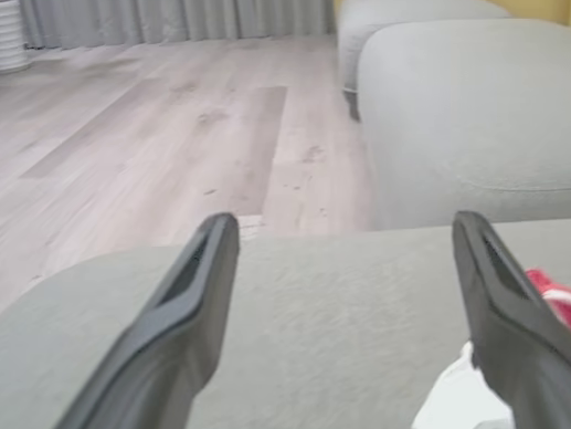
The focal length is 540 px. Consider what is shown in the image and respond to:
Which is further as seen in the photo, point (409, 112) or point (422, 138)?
point (409, 112)

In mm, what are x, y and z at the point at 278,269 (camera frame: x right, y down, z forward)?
(-4, 38, 388)

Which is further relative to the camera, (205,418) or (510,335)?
(205,418)

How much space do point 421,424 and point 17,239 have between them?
4.125 feet

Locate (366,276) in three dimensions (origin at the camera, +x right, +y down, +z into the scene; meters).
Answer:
(0.055, 0.042, 0.364)

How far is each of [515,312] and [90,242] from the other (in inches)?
49.21

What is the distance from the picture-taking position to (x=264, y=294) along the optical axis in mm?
359

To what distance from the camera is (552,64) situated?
88.1 centimetres

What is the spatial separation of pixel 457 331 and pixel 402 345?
0.109 feet

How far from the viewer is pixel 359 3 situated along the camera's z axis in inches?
83.07

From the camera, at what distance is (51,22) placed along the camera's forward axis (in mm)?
3665

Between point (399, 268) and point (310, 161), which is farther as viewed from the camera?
point (310, 161)

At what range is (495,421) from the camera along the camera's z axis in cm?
20.9

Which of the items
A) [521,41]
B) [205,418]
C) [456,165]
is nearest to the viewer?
[205,418]

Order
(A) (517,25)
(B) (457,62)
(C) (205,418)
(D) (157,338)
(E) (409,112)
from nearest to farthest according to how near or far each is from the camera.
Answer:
(D) (157,338)
(C) (205,418)
(E) (409,112)
(B) (457,62)
(A) (517,25)

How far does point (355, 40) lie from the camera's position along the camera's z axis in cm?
175.8

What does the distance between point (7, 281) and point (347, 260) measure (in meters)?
0.962

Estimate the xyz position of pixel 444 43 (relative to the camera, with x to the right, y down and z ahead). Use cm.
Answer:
(34.4, -37.0, 112.3)

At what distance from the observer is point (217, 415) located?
0.267 m

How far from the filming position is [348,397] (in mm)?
265

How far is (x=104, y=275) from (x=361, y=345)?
218 mm

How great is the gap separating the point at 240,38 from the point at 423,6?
6.585 ft

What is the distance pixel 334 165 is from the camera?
1.519 m
